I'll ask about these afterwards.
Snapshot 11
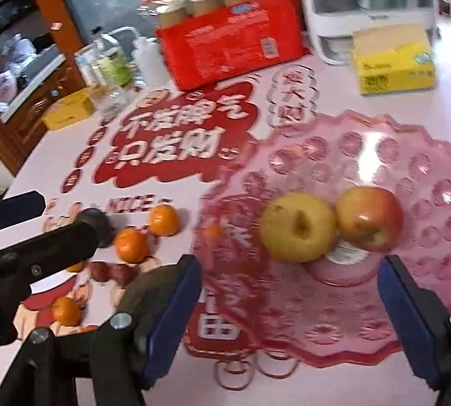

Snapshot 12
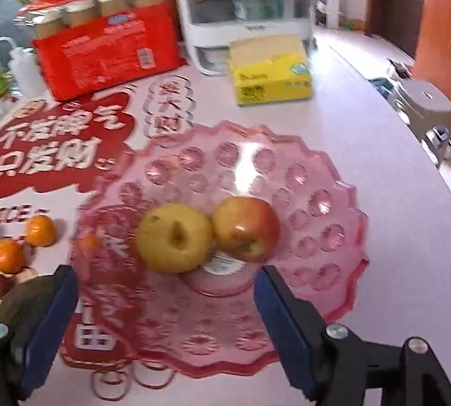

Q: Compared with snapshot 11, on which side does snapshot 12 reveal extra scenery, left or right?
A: Right
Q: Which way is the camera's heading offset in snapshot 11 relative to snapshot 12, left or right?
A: Left
